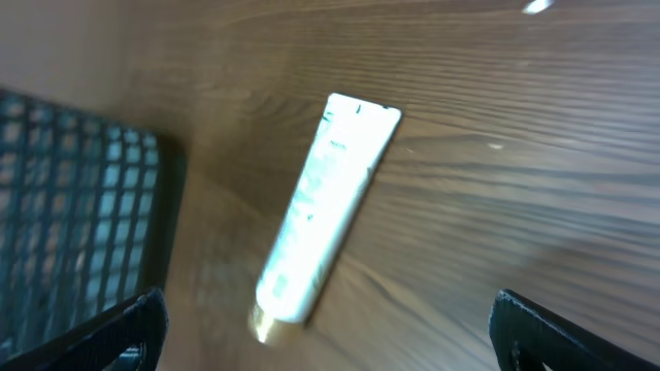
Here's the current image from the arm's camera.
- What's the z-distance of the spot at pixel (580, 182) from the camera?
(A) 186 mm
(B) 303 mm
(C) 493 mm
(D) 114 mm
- A
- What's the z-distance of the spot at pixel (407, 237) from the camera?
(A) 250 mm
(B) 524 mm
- A
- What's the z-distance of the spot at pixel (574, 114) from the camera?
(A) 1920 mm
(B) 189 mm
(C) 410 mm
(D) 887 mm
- B
